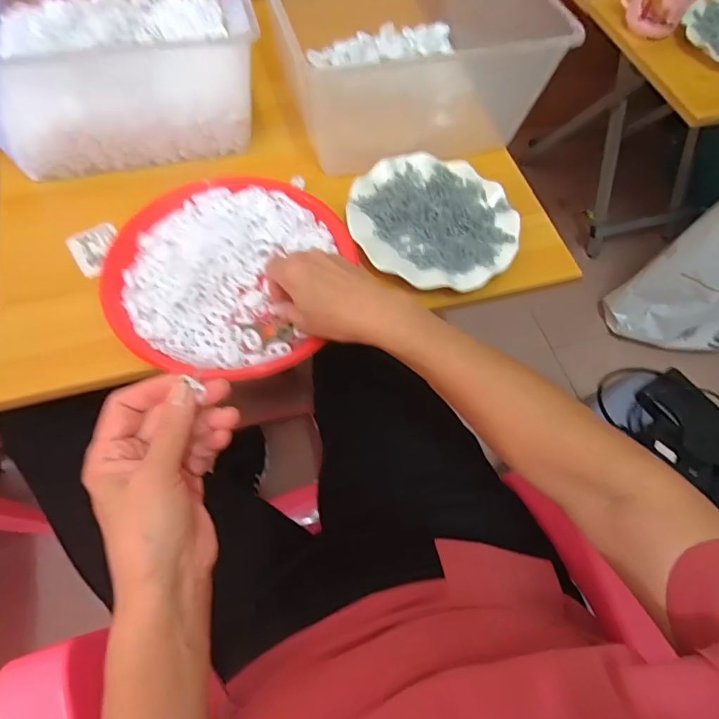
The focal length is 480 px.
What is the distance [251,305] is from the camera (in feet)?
1.53

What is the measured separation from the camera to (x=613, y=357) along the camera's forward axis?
1.09 m

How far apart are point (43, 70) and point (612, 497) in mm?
682

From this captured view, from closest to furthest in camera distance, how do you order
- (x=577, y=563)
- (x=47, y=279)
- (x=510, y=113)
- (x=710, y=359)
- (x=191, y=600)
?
(x=191, y=600), (x=577, y=563), (x=47, y=279), (x=510, y=113), (x=710, y=359)

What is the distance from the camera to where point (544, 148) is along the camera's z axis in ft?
3.81

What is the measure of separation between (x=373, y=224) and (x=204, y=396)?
0.29m

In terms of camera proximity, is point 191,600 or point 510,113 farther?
point 510,113

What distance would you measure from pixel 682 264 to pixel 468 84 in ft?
1.87

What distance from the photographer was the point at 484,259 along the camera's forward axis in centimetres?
49.4

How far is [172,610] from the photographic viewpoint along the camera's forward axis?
0.858ft

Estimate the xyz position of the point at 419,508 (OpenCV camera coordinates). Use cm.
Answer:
(6.2, 15.3, 49.0)

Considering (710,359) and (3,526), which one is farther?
(710,359)

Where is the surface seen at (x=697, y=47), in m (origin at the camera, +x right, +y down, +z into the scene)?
(0.471, -0.435, 0.666)

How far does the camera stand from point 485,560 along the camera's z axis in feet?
1.21

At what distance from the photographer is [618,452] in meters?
0.31

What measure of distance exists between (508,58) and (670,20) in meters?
0.34

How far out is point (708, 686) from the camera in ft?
0.64

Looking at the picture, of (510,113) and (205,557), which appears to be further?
(510,113)

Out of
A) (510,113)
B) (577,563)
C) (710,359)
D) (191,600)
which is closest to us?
(191,600)

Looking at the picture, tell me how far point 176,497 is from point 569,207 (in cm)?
118.7

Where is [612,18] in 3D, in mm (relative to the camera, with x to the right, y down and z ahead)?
(384, -518, 725)

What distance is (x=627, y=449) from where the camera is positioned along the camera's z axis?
318mm

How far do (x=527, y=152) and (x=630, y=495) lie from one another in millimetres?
1126
